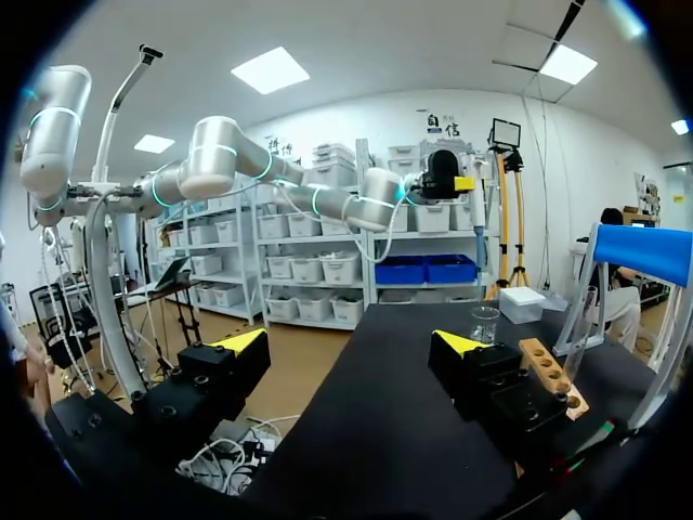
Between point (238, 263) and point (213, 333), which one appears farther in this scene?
point (238, 263)

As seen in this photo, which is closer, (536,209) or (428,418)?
(428,418)

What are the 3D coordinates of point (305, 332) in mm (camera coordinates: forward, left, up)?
(2203, 459, -808)

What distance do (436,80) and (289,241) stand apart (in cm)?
237.1

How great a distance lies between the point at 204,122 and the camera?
37.4 cm

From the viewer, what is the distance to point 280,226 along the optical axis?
2184 millimetres

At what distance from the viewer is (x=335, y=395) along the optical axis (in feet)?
1.065

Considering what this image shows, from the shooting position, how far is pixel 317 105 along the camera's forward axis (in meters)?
2.466

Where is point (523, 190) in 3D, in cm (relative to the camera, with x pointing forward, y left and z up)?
(191.6, -189.6, 68.7)

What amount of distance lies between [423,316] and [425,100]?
2513 mm

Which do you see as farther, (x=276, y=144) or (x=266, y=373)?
(x=276, y=144)

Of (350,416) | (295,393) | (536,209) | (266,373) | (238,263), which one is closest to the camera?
(350,416)

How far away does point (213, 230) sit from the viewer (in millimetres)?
2701

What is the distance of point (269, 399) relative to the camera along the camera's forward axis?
3.900 ft

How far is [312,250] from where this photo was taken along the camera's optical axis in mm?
2608

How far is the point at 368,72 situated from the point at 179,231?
333.0 centimetres

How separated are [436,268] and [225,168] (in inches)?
65.23

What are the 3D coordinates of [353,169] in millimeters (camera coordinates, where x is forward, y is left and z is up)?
(2193, -26, 834)

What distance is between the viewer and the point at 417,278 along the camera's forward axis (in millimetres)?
1810

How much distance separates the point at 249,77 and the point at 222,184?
2083 millimetres

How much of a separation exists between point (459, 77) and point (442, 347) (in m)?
2.772

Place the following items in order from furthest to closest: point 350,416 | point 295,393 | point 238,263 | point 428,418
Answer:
point 238,263 → point 295,393 → point 350,416 → point 428,418

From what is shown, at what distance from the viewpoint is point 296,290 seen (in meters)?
2.533
